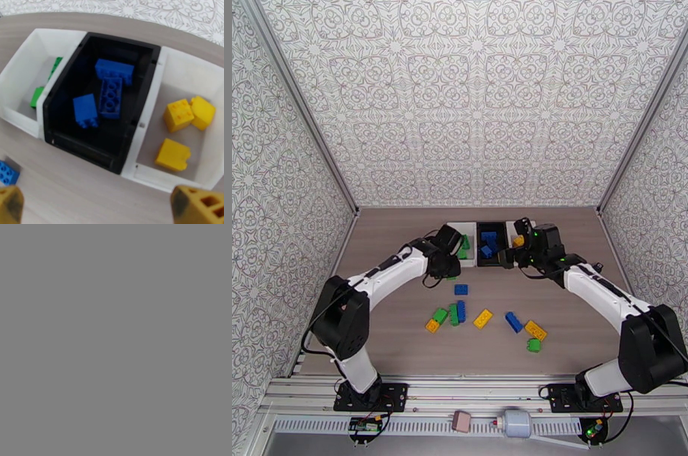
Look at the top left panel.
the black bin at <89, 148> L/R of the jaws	left
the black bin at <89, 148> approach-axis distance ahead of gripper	11.1 cm
